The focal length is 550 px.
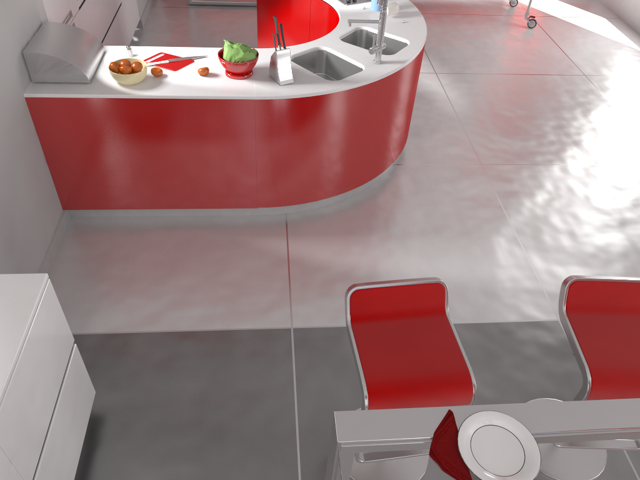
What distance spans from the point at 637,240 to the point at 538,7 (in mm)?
4259

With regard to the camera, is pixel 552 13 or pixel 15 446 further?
pixel 552 13

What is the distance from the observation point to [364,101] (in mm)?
3298

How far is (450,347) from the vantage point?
79.5 inches

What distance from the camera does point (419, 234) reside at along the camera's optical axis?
3.58 m

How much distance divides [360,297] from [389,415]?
61 cm

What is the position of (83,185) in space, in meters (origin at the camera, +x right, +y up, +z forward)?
(-1.42, 0.33, 3.32)

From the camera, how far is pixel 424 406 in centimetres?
192

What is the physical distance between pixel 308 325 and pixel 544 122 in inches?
119

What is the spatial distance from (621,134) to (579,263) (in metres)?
1.82

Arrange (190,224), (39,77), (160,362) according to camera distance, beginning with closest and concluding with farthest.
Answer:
1. (160,362)
2. (39,77)
3. (190,224)

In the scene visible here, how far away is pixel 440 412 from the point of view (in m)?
1.53

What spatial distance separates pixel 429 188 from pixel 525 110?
158 centimetres

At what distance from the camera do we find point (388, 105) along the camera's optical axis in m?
3.49

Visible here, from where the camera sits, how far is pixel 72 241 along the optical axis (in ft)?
11.0

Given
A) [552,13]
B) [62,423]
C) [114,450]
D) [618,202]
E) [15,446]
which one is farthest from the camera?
[552,13]

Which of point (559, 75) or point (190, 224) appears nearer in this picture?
point (190, 224)

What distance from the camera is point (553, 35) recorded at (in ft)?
20.1

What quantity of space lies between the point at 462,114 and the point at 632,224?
5.39 feet

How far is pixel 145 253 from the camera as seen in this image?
3.32 meters

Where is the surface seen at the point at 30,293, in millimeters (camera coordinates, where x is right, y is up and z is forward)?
(-1003, -185, 1920)

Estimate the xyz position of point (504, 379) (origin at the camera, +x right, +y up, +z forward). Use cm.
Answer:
(94, -70, 281)

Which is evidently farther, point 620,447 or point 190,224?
point 190,224
